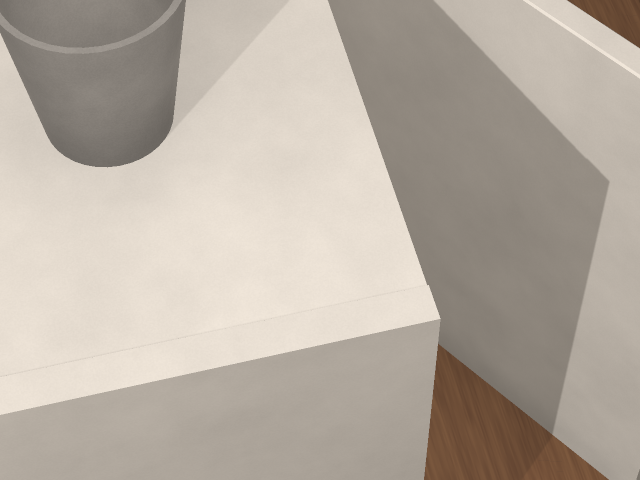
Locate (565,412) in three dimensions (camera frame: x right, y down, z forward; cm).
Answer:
(14.2, 10.0, 99.1)

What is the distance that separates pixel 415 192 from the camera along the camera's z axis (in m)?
0.961

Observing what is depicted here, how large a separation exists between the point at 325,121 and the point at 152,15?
86 millimetres

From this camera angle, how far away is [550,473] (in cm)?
100.9

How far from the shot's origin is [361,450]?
752 mm

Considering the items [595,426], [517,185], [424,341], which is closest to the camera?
[424,341]

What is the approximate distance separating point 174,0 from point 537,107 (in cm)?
22.9

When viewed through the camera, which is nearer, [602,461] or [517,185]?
[517,185]

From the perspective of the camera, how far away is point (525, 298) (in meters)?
0.944

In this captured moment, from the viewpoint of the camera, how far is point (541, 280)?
36.19 inches

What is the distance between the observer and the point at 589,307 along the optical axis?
90.0 centimetres

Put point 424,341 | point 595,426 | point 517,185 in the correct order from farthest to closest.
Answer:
point 595,426 → point 517,185 → point 424,341

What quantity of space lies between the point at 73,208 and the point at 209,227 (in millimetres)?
58

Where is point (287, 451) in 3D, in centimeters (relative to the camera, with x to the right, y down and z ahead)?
(-1.4, 9.1, 73.5)

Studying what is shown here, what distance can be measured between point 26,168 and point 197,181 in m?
0.073

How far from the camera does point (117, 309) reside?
2.235 ft

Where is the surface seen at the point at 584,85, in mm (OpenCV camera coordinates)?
(121, -71, 784)

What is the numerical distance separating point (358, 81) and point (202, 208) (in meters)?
0.243

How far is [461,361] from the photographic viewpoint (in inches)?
41.28

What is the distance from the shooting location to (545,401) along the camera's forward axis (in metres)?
1.001

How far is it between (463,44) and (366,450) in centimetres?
21.1

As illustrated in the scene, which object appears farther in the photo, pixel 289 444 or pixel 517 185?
pixel 517 185
